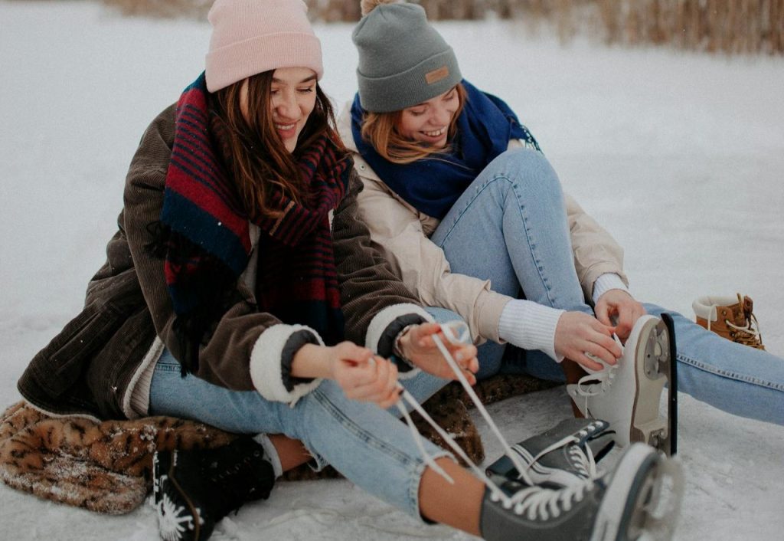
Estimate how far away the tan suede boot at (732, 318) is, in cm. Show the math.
Edges: (693, 302), (764, 349)
True span ≈ 23.7 cm
Span in pixels = sqrt((764 - 693)^2 + (349 - 302)^2) = 85 px
Focal length ≈ 800 px
Distance = focal length * true span / span in pixels = 800 * 23.7 / 85 = 223.1 cm
